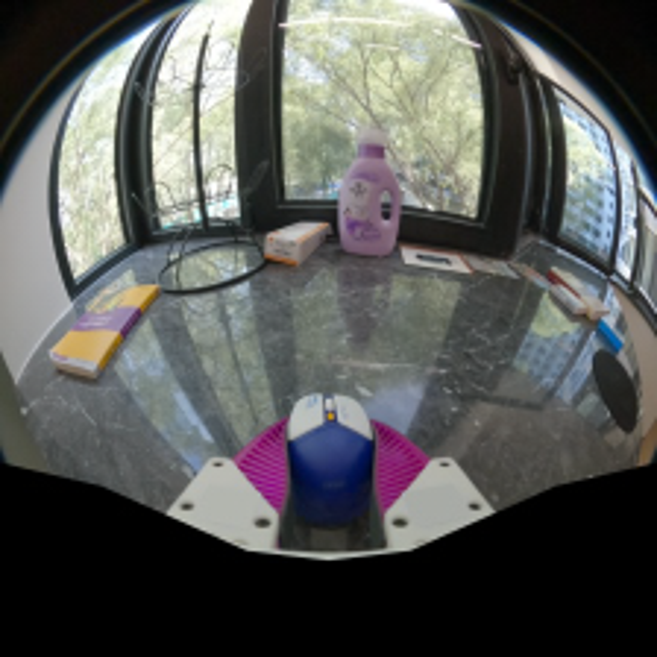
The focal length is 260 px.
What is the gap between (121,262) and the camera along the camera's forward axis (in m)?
0.608

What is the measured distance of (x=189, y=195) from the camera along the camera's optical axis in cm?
63.7

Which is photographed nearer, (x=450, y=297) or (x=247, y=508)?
(x=247, y=508)

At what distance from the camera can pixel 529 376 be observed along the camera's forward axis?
0.250m

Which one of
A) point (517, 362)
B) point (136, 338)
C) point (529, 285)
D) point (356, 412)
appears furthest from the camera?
point (529, 285)

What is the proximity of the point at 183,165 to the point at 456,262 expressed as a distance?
82.2 cm

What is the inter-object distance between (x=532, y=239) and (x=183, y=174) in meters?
1.395

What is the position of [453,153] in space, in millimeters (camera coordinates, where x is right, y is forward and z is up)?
(314, 477, 440)

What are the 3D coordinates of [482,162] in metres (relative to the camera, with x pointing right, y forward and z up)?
(0.395, 0.461, 0.424)

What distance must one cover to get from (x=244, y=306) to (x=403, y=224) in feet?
1.416

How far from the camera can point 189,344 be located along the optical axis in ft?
0.985

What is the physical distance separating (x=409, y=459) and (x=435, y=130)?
688 mm

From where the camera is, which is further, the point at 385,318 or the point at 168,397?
the point at 385,318

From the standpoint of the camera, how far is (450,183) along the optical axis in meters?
0.530

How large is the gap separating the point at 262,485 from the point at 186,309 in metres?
0.362

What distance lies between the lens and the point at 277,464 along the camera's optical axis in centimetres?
9.9

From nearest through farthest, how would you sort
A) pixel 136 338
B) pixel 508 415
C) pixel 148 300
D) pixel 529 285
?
pixel 508 415 → pixel 136 338 → pixel 148 300 → pixel 529 285

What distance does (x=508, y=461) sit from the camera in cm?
16.7

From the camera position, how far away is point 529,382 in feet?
0.794

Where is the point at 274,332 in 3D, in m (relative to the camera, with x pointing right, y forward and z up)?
(-0.070, 0.322, -0.007)

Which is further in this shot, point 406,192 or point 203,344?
point 406,192

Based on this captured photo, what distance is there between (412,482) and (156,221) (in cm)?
97.9

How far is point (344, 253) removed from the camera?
0.542 metres
